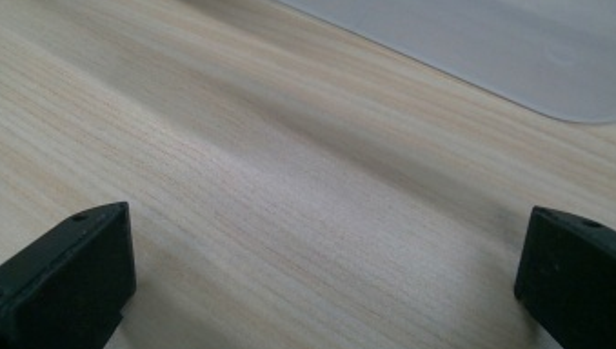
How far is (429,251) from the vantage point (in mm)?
104

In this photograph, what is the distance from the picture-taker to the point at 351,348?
91 mm

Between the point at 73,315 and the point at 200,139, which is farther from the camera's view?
the point at 200,139

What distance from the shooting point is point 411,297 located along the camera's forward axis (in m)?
0.098

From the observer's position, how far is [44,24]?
0.136 m

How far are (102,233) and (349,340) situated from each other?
0.060 m

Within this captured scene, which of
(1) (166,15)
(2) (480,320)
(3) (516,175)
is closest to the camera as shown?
(2) (480,320)

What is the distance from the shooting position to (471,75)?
133mm

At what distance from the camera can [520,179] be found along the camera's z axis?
11.5 cm

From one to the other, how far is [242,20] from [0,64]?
8.3 centimetres

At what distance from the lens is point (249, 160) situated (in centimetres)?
11.4

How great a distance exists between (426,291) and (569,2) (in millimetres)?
126

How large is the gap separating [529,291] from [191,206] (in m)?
0.084

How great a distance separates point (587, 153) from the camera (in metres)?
0.121

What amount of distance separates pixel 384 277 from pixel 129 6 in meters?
0.128

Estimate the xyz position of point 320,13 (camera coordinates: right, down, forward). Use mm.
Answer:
(4, -58, 144)

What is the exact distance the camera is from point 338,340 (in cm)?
9.2

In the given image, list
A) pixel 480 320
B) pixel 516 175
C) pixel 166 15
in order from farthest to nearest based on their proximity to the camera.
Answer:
pixel 166 15 > pixel 516 175 > pixel 480 320

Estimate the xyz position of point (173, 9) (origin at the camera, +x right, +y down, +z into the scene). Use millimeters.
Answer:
(-49, -60, 142)

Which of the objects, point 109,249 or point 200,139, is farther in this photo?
point 200,139

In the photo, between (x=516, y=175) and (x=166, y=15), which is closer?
(x=516, y=175)

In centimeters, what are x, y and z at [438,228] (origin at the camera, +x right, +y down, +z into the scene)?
(3.5, 1.4, 10.7)

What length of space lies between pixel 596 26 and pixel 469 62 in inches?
2.04
